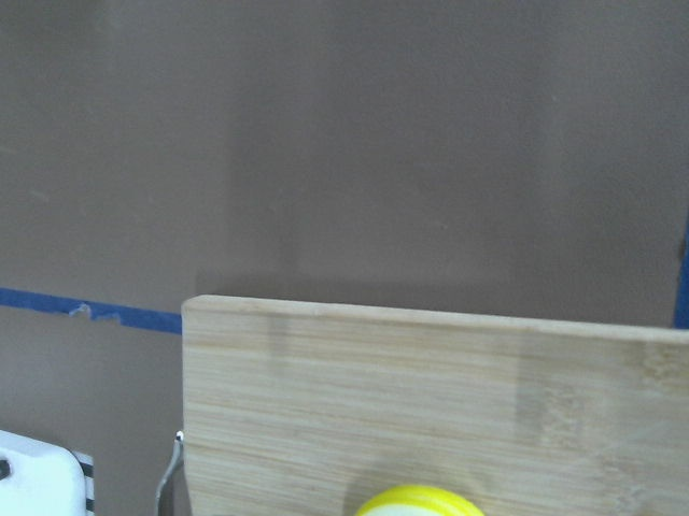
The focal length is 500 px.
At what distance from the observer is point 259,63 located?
0.218 m

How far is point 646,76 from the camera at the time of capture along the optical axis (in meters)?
0.172

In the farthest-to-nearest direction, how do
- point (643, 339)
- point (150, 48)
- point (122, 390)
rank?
point (122, 390) > point (150, 48) > point (643, 339)

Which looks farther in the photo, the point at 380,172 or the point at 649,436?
the point at 380,172

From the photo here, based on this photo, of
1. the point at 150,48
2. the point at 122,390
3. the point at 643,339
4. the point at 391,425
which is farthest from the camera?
the point at 122,390

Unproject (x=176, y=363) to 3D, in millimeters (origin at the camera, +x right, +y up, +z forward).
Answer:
(-84, -53, 247)

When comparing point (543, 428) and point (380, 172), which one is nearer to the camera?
point (543, 428)

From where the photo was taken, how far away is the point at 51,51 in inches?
10.08

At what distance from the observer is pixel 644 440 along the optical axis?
16.8 centimetres

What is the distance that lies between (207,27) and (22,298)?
0.181 meters

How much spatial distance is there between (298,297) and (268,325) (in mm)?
21

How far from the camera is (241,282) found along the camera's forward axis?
0.759ft

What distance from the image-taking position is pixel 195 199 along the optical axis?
9.28 inches

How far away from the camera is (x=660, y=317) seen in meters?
0.178

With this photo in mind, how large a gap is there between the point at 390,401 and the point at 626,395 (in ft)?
0.271

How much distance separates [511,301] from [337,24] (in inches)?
5.23

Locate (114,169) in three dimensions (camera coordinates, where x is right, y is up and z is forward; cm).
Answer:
(-11.6, 4.4, 24.9)

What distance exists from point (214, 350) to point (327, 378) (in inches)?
2.08

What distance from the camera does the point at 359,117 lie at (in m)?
0.207

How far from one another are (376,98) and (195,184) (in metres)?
0.094

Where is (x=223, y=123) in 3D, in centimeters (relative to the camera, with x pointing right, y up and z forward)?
(-5.6, 6.1, 22.7)

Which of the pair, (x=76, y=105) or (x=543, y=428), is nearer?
(x=543, y=428)

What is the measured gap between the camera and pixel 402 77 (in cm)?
19.9
